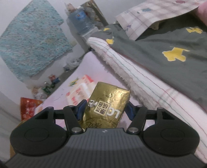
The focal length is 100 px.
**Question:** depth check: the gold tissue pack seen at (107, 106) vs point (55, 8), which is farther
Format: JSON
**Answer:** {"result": "point (55, 8)"}

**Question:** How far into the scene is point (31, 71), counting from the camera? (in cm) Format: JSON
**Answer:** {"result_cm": 135.3}

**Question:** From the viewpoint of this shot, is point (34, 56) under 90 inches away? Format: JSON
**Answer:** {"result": true}

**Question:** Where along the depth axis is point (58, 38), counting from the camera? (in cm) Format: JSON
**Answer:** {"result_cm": 137.6}

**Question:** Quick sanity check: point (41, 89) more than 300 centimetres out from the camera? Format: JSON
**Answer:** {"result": false}

